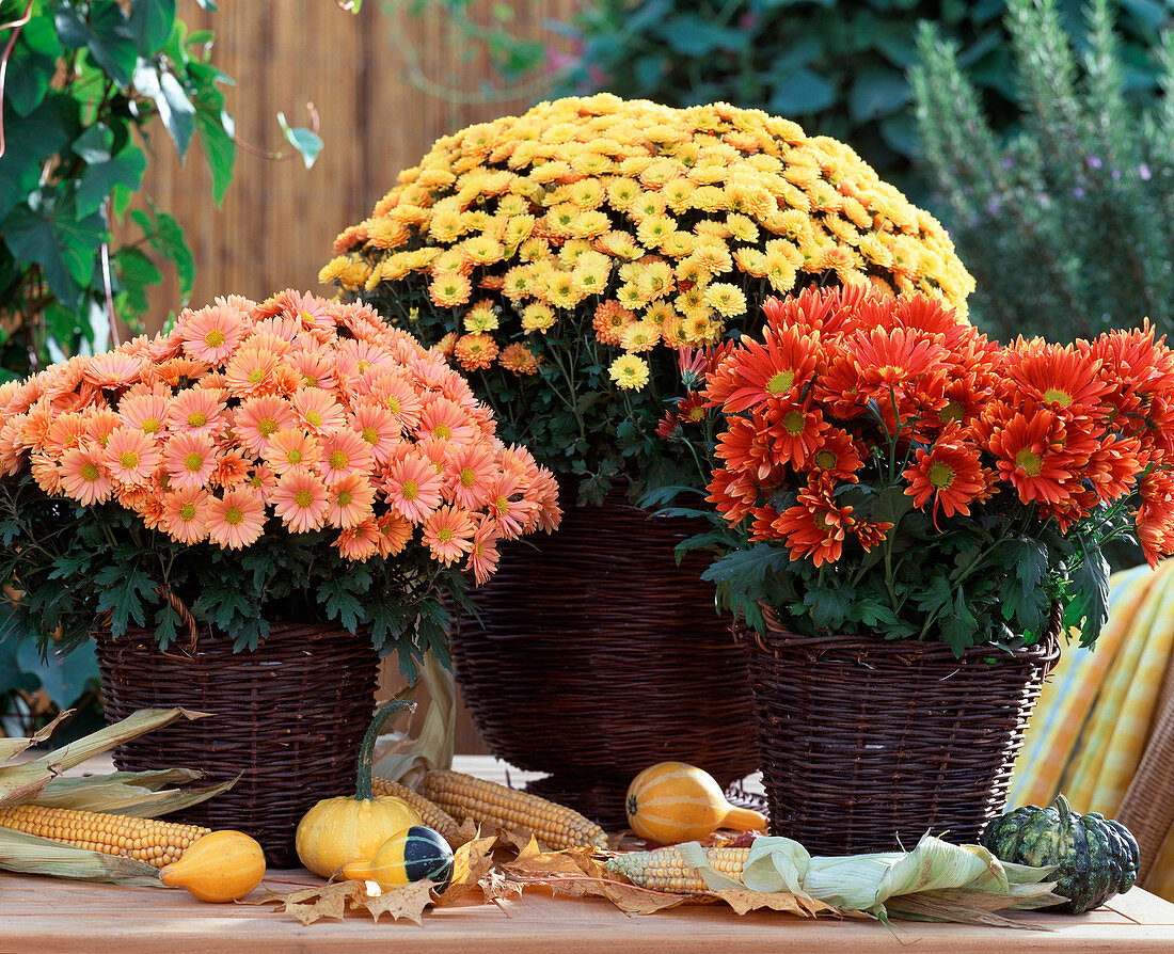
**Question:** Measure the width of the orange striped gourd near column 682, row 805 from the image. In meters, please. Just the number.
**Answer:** 0.06

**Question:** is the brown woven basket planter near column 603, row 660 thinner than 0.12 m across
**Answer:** no

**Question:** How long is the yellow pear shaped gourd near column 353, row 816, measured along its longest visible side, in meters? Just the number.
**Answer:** 0.13

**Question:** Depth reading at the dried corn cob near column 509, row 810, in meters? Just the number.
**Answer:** 1.36

